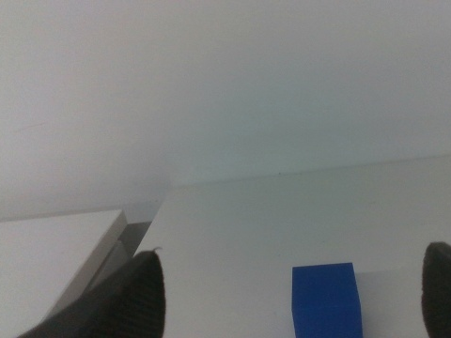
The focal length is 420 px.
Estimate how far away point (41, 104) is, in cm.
60.7
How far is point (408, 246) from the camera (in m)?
0.441
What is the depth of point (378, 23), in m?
0.551
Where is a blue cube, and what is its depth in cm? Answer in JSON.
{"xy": [325, 299], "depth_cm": 31.7}
